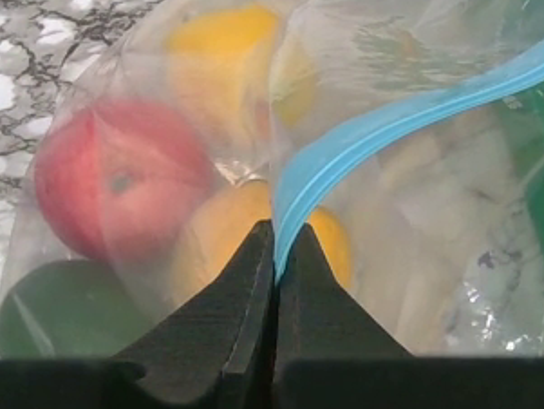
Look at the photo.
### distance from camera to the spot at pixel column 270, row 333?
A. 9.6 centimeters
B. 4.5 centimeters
A. 9.6 centimeters

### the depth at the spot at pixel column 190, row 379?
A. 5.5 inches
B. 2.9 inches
B. 2.9 inches

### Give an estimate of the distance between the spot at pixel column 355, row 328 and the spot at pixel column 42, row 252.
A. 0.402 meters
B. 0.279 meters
B. 0.279 meters

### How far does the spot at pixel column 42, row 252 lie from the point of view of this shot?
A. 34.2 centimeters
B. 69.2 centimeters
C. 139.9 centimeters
A. 34.2 centimeters

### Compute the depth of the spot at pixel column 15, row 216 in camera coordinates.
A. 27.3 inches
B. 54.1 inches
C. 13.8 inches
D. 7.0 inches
C. 13.8 inches

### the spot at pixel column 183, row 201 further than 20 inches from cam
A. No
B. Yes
A. No

